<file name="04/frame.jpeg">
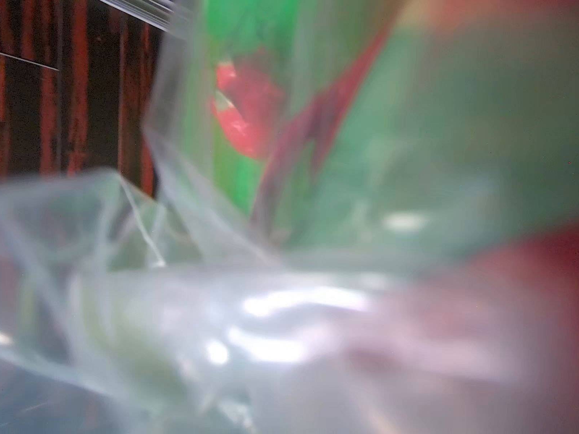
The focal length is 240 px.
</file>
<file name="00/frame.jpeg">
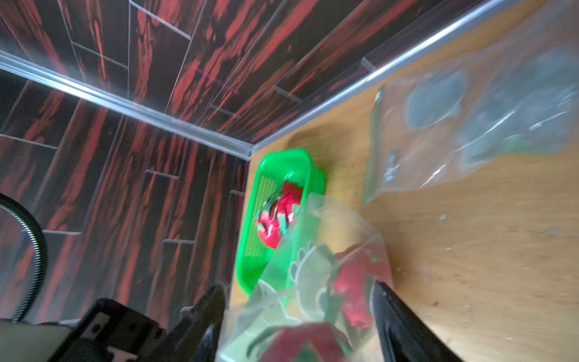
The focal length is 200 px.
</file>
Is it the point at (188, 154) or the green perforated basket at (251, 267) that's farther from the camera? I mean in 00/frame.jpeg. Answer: the point at (188, 154)
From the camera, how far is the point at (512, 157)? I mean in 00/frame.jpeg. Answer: 0.281 m
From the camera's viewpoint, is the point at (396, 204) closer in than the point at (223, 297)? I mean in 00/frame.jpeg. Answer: no
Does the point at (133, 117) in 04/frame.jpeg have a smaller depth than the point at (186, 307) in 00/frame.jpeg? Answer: yes
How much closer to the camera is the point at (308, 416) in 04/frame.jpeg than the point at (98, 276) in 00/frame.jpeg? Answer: 0.541 m
